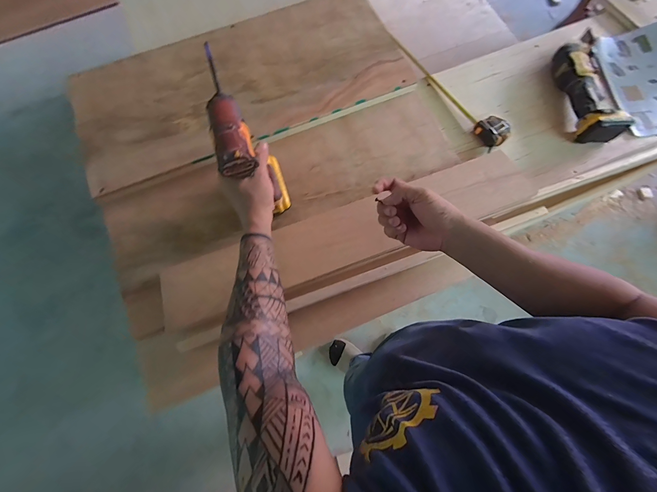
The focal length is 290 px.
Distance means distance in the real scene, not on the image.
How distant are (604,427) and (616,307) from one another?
266 millimetres

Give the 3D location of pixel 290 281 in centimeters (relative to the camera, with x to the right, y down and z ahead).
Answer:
(-7.1, 6.6, 53.9)

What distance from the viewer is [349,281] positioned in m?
0.547

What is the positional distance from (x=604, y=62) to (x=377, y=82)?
58.2 cm

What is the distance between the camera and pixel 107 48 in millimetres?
1810

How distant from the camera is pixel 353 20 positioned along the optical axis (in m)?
0.720

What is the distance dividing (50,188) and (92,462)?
1.592 m

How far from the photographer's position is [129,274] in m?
0.566

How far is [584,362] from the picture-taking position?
21.5 centimetres

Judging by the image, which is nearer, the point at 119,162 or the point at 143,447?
the point at 119,162

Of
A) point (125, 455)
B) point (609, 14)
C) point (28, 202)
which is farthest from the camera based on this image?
point (28, 202)

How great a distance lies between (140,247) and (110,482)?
145.7 cm

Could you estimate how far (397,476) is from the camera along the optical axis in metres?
0.187

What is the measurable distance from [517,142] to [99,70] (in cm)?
95.7

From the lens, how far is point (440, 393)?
24.7 cm

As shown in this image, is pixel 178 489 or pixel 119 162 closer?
pixel 119 162

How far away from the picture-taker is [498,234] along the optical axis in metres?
0.398

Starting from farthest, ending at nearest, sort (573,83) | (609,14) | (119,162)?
(609,14), (573,83), (119,162)

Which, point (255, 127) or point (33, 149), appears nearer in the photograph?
point (255, 127)

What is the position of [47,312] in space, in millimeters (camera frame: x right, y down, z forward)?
(-1423, 340, 1478)

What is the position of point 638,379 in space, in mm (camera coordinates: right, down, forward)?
(197, 85, 185)

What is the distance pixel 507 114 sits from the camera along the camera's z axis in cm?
68.7

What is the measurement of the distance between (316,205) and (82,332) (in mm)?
1701
